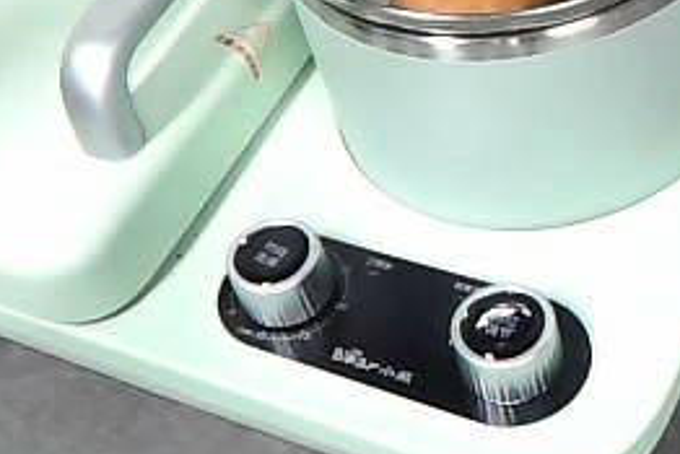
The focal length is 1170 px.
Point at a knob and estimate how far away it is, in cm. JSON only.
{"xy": [504, 330], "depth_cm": 36.0}
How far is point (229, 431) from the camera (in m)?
0.440
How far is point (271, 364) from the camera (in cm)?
38.9
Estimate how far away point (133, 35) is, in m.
0.397
